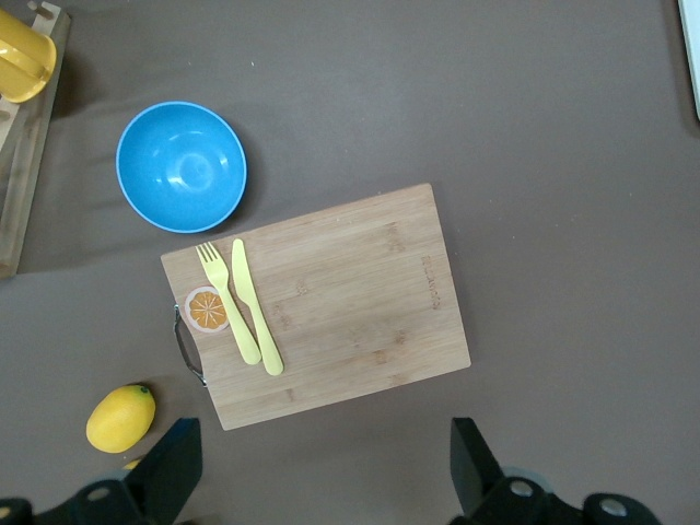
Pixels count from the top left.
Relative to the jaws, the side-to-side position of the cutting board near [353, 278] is 10 millimetres to the right.
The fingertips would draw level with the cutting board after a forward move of 347 millimetres.
